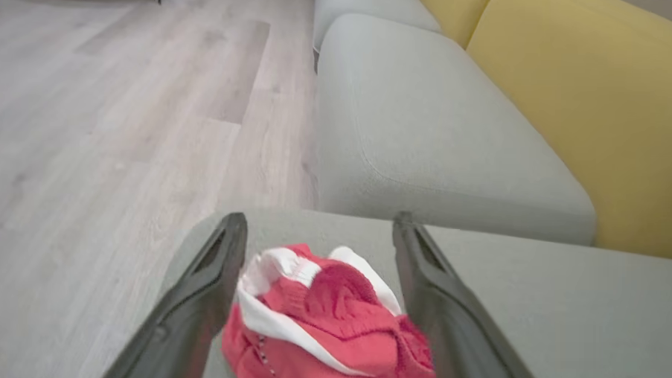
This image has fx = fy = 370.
For this image, determine the depth of the spot at pixel (53, 24). In millimetres, please. Format: JSON
Answer: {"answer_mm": 1548}
For this image, determine the depth of the spot at pixel (604, 173). In millimetres, please. Format: JSON
Answer: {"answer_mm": 860}
For this image, determine the depth of the spot at pixel (119, 168). In millimetres, please. Format: JSON
Answer: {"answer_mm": 1017}
